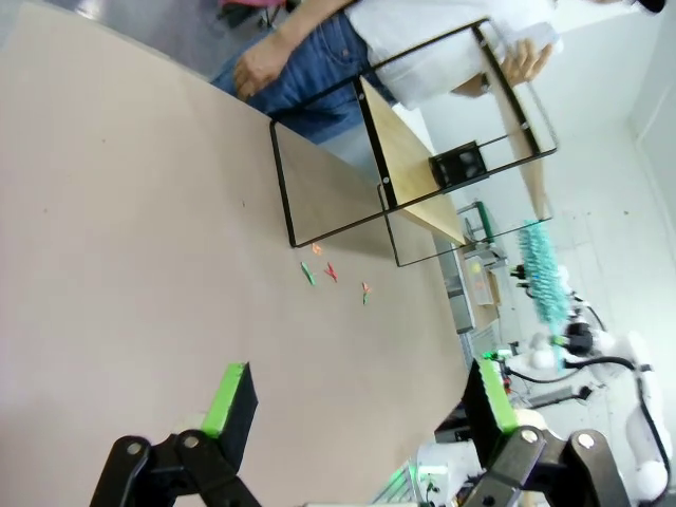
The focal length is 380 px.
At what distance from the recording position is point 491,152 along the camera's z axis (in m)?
2.971

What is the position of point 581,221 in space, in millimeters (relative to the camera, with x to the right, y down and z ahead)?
(2265, -352, 3053)

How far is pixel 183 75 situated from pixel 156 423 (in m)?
0.398

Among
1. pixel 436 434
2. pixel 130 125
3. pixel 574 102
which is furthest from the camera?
pixel 574 102

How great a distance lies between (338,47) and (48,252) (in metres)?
0.675

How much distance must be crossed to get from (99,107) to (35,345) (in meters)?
0.231

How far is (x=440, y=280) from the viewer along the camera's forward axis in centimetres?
114.8

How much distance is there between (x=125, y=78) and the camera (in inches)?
13.16

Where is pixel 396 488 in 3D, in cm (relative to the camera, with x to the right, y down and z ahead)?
(14.7, 57.4, 83.2)

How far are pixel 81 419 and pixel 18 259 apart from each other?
0.126 metres

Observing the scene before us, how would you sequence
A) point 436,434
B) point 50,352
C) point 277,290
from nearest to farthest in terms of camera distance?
point 50,352
point 277,290
point 436,434

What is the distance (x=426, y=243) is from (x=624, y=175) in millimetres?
3052

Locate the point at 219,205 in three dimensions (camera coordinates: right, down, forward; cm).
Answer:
(-13.6, -6.1, 42.1)

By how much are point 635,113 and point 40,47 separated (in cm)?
397.7

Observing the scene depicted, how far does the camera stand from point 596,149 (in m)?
2.967

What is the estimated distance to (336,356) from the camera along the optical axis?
534 millimetres

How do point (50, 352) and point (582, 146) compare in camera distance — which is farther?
point (582, 146)

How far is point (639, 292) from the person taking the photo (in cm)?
270.8

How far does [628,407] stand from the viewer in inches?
103.43

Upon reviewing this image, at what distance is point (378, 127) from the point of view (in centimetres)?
48.5

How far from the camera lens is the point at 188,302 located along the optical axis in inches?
13.53

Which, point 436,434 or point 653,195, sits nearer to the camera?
point 436,434

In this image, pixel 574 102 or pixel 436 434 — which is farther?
pixel 574 102
